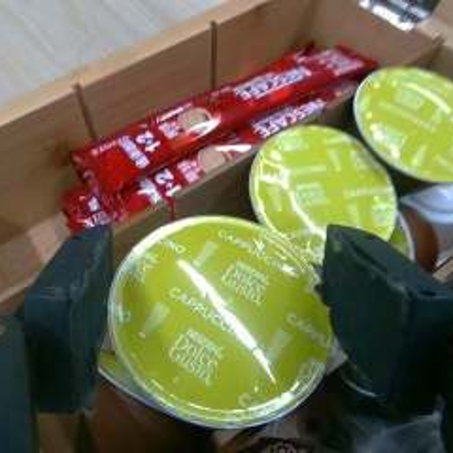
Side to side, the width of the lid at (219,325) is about 5 cm.
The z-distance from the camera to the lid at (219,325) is 8 cm.
